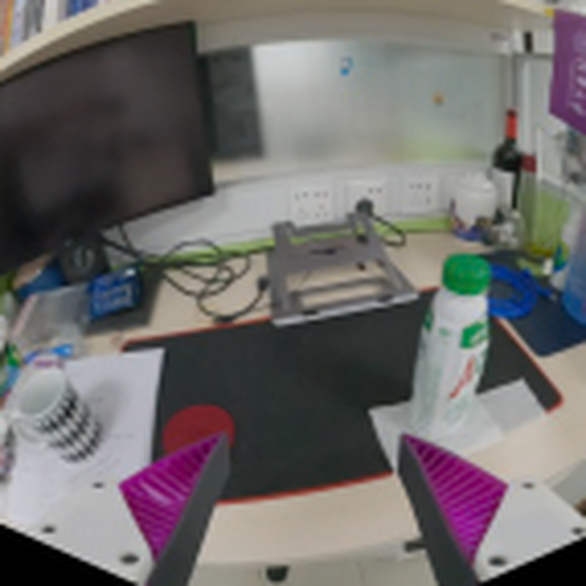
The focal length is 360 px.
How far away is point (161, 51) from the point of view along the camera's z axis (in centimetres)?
43.8

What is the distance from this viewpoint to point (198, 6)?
0.361 meters

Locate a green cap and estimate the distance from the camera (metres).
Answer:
[469, 276], 0.243 metres

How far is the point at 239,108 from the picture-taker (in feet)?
1.931

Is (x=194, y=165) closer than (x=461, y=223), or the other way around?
(x=194, y=165)

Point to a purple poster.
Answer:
(583, 67)

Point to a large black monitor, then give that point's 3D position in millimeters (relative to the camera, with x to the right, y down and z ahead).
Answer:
[67,145], at (-358, -232, 444)

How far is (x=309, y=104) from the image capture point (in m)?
0.602

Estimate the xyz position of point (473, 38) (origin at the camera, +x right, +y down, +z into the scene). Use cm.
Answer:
(36.5, -53.2, 52.5)

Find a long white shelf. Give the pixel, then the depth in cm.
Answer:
[260, 6], 41.6 cm

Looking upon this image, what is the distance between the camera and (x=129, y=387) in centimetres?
44.2

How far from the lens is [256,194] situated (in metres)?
0.669

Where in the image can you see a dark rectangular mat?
(309, 395)

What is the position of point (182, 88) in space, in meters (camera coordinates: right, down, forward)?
(-0.181, -0.328, 0.486)

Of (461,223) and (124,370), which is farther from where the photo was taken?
(461,223)

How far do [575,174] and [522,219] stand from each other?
0.155 metres

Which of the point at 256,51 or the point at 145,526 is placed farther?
the point at 256,51

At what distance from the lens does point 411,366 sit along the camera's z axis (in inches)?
17.18

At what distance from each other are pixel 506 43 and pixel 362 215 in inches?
21.04

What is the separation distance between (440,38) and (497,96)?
195 millimetres

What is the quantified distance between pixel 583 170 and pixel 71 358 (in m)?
0.948

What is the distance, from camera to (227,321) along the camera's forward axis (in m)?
0.556
